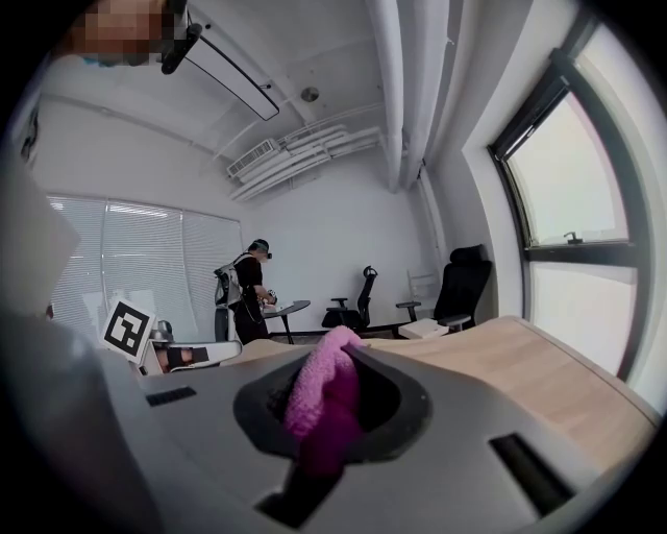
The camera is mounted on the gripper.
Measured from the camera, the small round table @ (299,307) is 71.3 inches away.
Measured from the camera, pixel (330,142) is 69.8 inches away.
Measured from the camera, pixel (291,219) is 100.2 inches away.
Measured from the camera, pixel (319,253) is 94.8 inches away.
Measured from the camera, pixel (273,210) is 104.4 inches away.
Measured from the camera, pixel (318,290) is 95.2 inches away.
